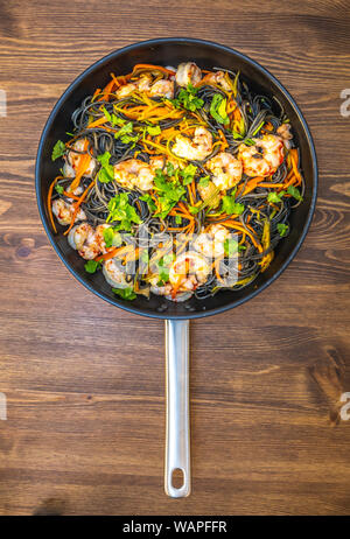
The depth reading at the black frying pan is five hundred ninety-one millimetres.
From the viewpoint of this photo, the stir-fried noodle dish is five hundred sixty-four millimetres away.
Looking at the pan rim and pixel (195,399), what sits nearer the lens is the pan rim.
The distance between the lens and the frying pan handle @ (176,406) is six hundred one millimetres.
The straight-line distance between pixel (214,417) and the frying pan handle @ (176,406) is seventy-three millimetres.
